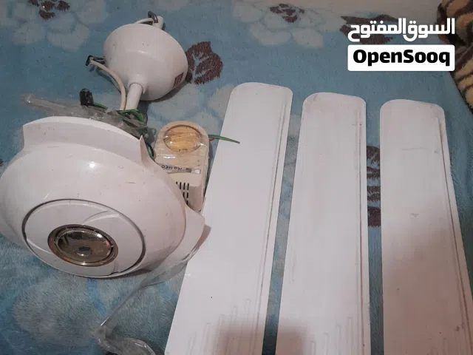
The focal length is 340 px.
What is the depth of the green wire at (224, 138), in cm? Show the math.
Opposite edges: (208, 138), (239, 142)
Physical size: about 5.8 cm
Size in the image = sqrt((239 - 208)^2 + (142 - 138)^2) = 31 px
Depth = focal length * physical size / size in the image = 340 * 5.8 / 31 = 63.6 cm
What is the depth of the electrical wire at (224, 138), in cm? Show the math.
Opposite edges: (208, 138), (239, 142)
Physical size: about 5.8 cm
Size in the image = sqrt((239 - 208)^2 + (142 - 138)^2) = 31 px
Depth = focal length * physical size / size in the image = 340 * 5.8 / 31 = 63.6 cm
